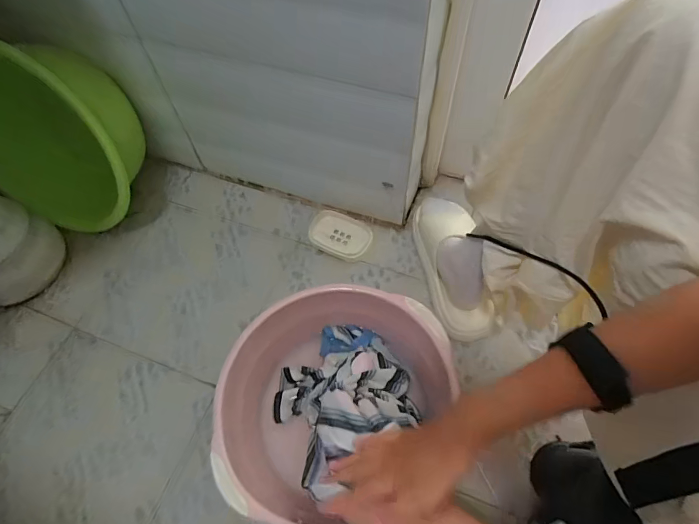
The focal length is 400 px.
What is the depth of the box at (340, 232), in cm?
76.4
